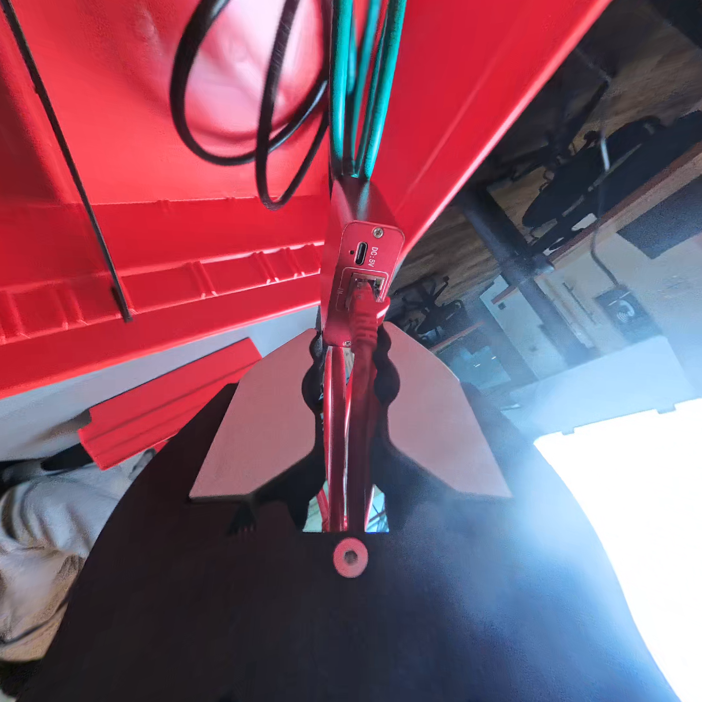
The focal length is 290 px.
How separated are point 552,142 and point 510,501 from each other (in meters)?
2.298

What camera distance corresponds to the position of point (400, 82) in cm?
19.0

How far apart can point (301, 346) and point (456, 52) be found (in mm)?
183

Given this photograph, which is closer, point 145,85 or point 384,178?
point 145,85

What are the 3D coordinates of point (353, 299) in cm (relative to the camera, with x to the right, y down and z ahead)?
(0.1, -2.0, 11.6)

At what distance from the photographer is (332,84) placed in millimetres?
122

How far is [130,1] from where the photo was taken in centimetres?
12.4

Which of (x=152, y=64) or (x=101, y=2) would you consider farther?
(x=152, y=64)

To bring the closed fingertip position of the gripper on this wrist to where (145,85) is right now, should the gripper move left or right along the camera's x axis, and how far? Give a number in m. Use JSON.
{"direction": "left", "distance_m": 0.103}

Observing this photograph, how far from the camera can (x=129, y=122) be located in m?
0.159

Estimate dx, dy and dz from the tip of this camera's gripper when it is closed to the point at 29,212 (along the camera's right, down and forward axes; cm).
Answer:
(-17.9, -6.9, 2.0)

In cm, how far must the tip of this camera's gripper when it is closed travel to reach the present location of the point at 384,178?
14.8

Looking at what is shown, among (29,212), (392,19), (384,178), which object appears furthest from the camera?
(384,178)

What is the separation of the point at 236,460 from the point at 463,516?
5.2 centimetres

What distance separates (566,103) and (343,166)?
2303 mm

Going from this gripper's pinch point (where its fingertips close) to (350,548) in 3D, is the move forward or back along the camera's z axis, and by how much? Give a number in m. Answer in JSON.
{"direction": "back", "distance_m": 0.092}

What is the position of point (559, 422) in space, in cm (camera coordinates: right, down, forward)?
(28.4, 9.7, 40.1)

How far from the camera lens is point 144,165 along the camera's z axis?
181 millimetres

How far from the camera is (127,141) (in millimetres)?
166

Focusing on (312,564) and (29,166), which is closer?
(312,564)

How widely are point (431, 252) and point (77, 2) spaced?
9.289 feet

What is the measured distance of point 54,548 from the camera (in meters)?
0.547

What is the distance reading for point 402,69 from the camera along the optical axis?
187 mm

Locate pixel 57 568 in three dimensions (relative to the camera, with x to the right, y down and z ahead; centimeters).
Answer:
(-55.6, 41.2, 55.8)

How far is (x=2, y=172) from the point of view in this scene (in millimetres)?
147

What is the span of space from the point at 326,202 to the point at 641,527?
42.4 centimetres

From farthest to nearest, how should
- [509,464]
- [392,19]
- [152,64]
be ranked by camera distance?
[152,64], [392,19], [509,464]
